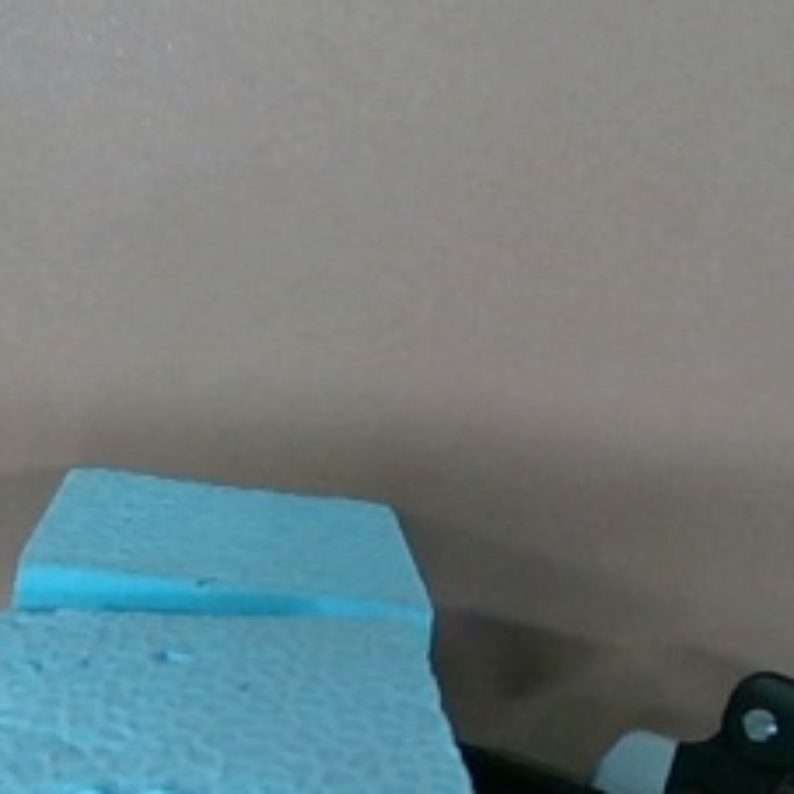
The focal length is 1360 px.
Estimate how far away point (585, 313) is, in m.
0.240
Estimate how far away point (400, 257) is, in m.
0.237
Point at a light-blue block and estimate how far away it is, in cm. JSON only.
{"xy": [124, 543], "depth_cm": 18.2}
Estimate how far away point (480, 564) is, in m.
0.250
